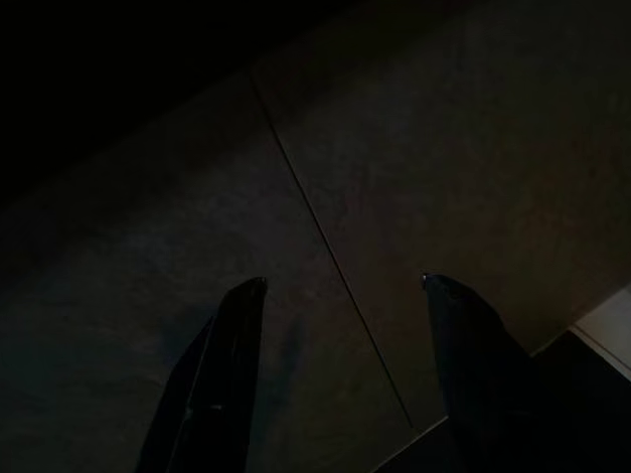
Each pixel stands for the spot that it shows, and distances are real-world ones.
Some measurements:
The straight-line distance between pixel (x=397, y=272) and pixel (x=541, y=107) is 19 centimetres.
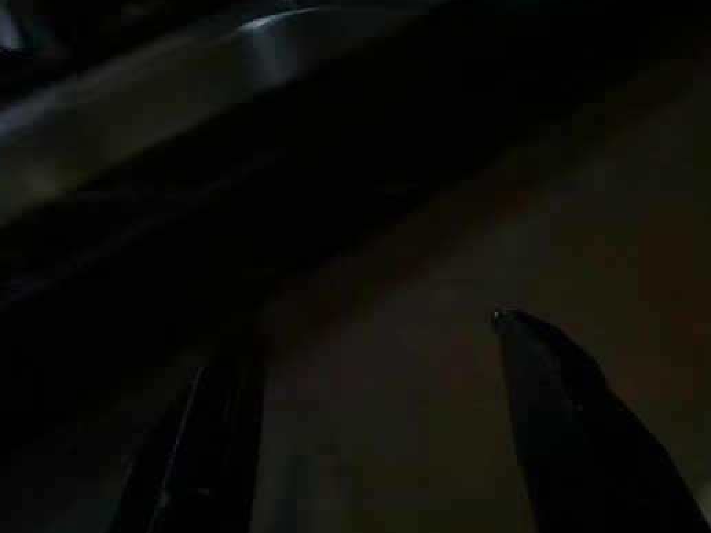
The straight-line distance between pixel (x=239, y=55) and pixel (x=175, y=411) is 59 centimetres.
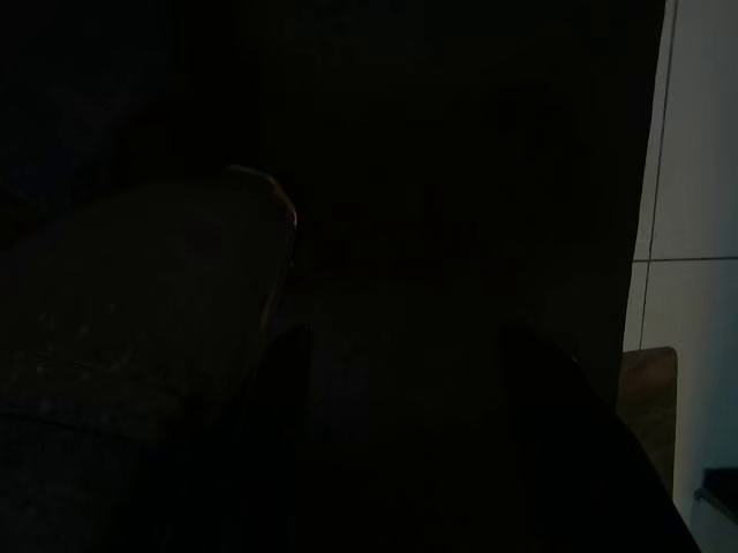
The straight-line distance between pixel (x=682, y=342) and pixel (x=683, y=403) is 14 centimetres.
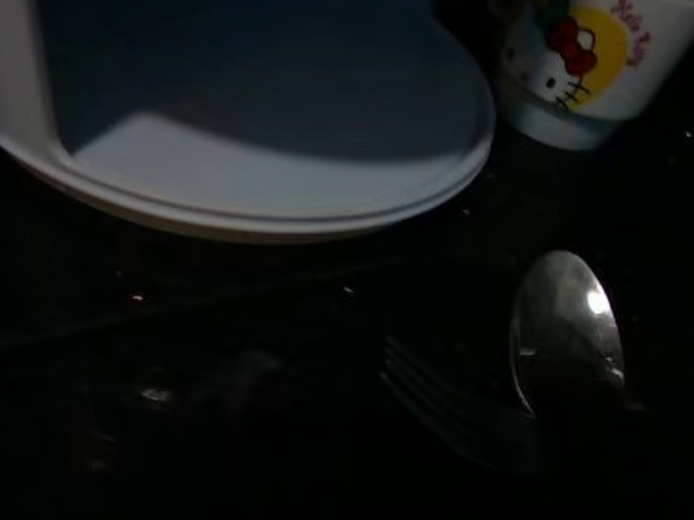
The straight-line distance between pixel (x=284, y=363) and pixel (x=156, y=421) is 4 centimetres.
